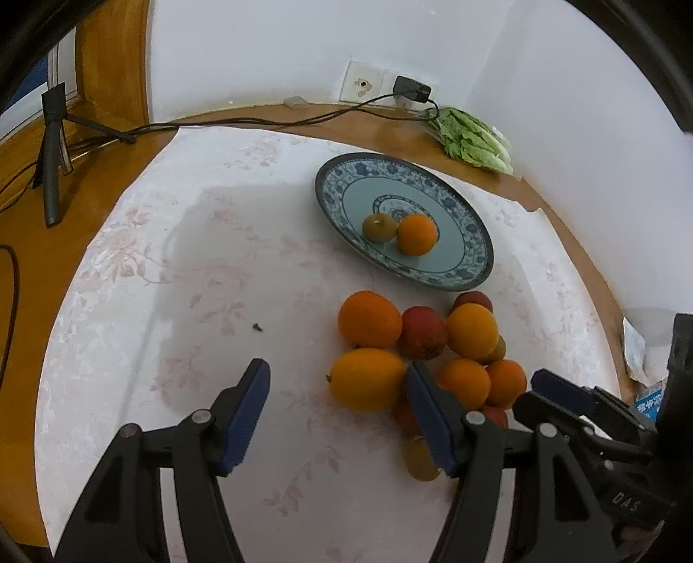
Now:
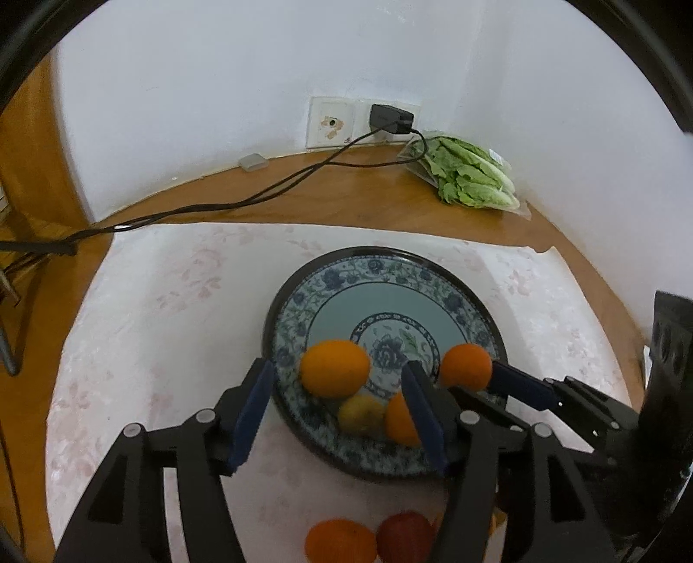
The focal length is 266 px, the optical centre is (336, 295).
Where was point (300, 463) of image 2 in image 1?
[333, 264]
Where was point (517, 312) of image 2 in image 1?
[501, 232]
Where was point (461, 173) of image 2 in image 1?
[465, 137]
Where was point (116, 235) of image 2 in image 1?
[179, 129]
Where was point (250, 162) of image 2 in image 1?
[294, 101]
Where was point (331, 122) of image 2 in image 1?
[363, 84]
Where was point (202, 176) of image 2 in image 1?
[253, 105]
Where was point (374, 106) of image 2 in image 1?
[398, 77]
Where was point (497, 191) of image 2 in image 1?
[495, 156]
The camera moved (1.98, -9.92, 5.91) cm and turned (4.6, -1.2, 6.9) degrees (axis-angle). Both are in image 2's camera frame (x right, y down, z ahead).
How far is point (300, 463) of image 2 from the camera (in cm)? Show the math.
Same point in image 1: (333, 264)
Lens distortion: too large to triangulate
Depth ≈ 12.5 cm
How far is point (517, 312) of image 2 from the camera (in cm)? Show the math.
Same point in image 1: (501, 232)
Lens distortion: too large to triangulate
Depth ≈ 22.6 cm
